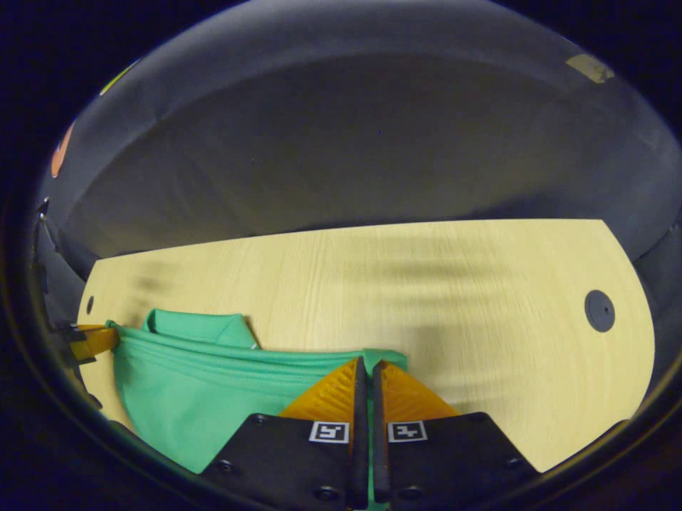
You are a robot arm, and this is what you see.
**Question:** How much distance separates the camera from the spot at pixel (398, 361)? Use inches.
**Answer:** 5.4 in

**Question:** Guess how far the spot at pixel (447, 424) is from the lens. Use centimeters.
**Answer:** 5.4 cm

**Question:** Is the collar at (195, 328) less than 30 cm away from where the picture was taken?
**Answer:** Yes

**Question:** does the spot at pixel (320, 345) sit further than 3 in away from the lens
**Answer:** Yes

